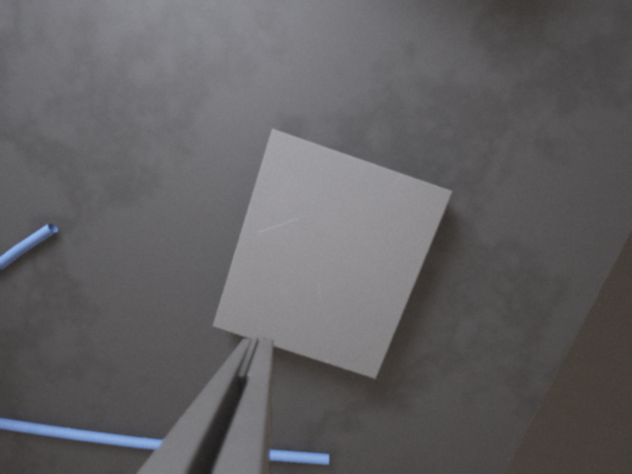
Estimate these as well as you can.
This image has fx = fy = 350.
> How far into the scene is the surface at (64, 18), counting from the camera, in inches?
approx. 7.9 inches
> Give me the depth of the box at (329, 254). Use inches.
approx. 7.9 inches
> Length of the straight line joining the box at (329, 254) and the surface at (248, 272), in inches?
approx. 1.9 inches
> Tell me the distance between the surface at (64, 18) and the surface at (162, 265). Use inches.
approx. 6.0 inches
> Say the depth of the surface at (248, 272). Use inches.
approx. 8.0 inches
> How far off is the surface at (162, 265) from whoever took this picture, in inches?
approx. 8.9 inches
> How far does the surface at (339, 342) lie from the point of view of this shot, in inches?
approx. 8.3 inches
